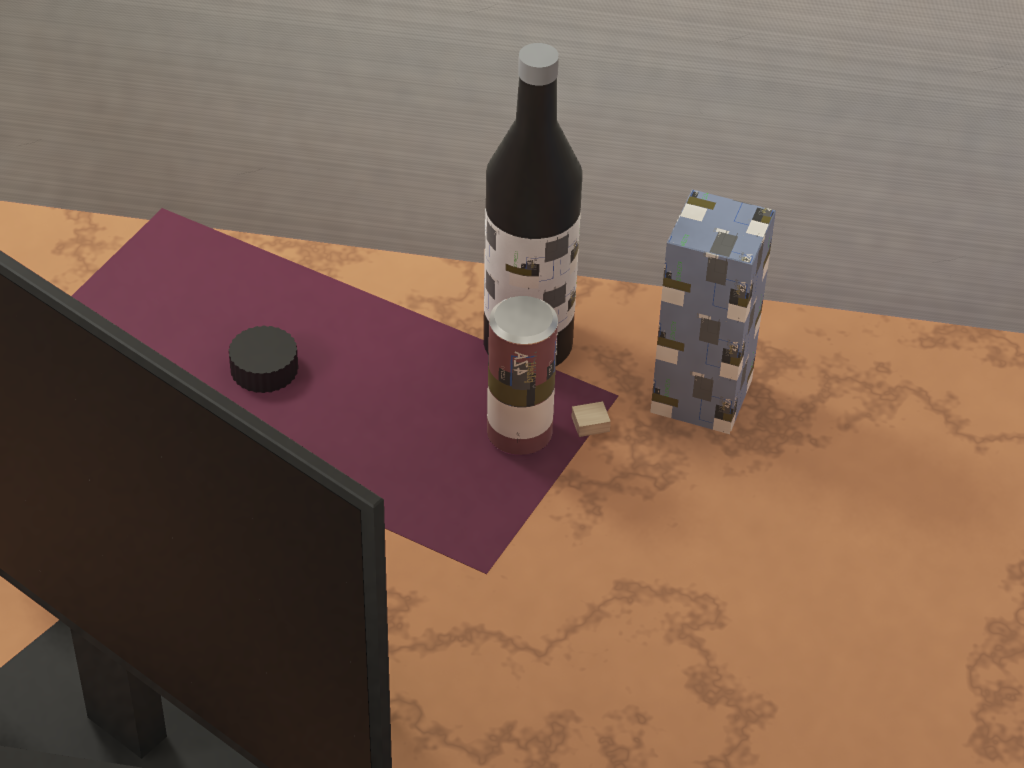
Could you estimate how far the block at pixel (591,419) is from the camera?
1.80 m
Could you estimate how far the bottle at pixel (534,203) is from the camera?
1.72 m
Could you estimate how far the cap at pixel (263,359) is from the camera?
1.83 m
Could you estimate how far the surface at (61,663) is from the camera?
1.62 m
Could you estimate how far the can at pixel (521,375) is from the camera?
1.72 m
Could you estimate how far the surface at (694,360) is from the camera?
1.77 m
